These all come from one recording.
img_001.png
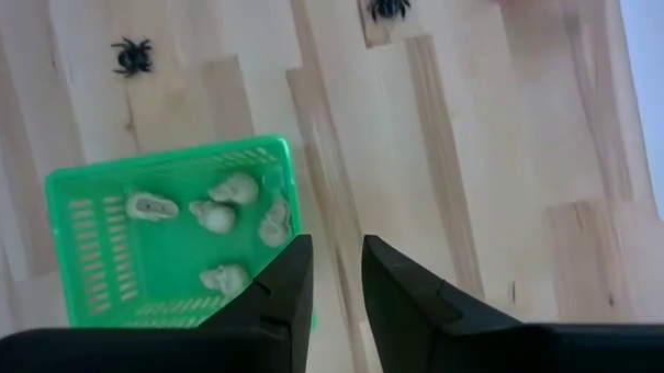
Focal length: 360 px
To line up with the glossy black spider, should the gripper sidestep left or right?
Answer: Left
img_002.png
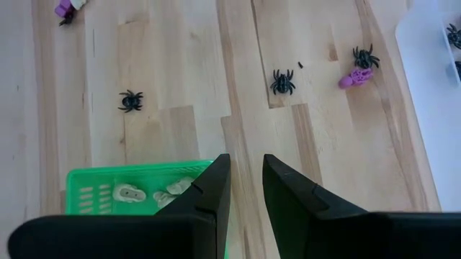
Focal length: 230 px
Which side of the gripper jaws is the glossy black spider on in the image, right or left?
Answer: Left
